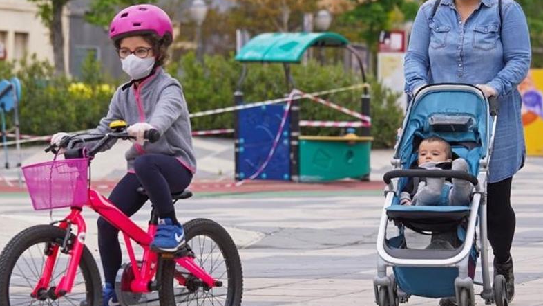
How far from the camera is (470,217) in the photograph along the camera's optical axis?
912cm

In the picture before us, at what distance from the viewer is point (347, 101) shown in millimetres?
33756

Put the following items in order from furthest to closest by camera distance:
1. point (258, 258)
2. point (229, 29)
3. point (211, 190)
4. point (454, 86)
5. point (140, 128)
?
point (229, 29) > point (211, 190) > point (258, 258) > point (454, 86) > point (140, 128)

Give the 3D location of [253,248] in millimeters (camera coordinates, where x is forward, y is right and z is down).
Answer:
(14848, -143, 741)

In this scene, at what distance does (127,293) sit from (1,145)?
77.2 ft

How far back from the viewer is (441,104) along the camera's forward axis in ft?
31.4

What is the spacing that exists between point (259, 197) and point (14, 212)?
4.60 meters

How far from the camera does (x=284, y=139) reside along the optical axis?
27.6 meters

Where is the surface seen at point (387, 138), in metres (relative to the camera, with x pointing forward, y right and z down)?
(36.36, 2.22, -0.27)

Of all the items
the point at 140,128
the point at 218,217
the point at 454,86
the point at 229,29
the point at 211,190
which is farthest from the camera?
the point at 229,29

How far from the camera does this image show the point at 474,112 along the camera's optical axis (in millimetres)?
9523

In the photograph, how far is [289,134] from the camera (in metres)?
27.5

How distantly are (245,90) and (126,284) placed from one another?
25579 millimetres

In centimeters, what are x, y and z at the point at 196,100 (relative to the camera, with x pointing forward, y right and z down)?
(3514, -138, -96)

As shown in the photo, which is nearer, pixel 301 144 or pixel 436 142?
pixel 436 142

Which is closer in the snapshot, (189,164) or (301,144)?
(189,164)

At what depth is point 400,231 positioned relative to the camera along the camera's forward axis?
933 centimetres

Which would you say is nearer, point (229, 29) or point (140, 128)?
point (140, 128)

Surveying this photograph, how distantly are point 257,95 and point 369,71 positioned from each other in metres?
21.5

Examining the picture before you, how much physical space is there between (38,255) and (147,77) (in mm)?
1081

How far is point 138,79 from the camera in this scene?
8525mm

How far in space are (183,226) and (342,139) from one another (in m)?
18.8

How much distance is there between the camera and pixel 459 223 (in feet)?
30.2
